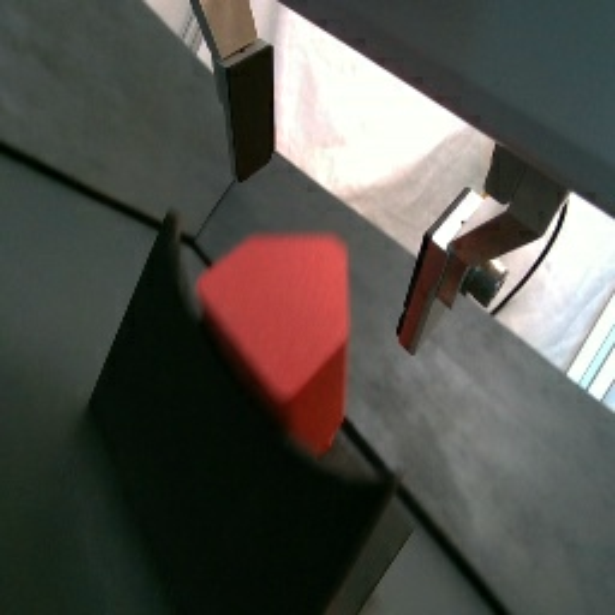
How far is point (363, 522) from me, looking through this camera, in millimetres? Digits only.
97
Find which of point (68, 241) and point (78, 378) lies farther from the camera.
point (68, 241)
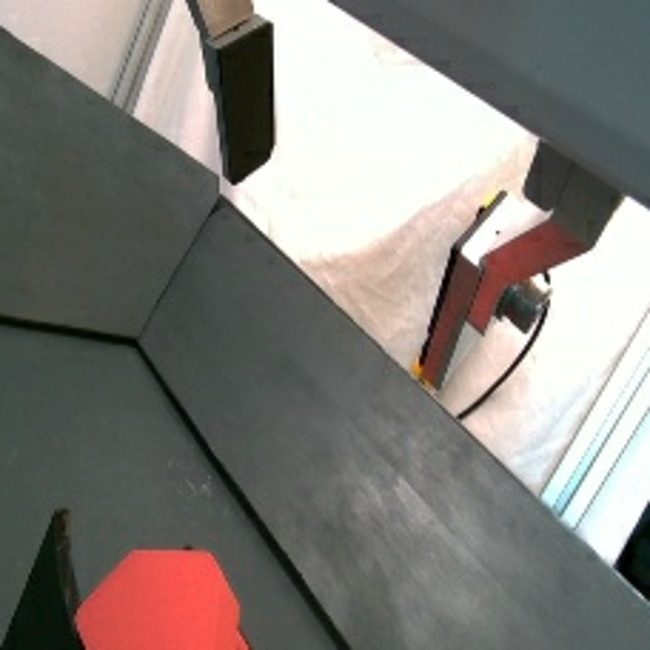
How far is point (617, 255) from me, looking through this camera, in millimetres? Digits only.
509
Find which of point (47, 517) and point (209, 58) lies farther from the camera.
point (47, 517)
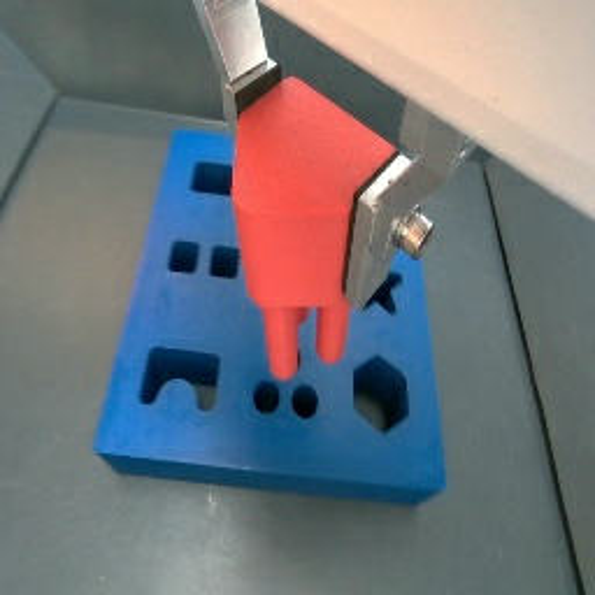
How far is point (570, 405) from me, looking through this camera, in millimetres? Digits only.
297
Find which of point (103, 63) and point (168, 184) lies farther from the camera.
point (103, 63)
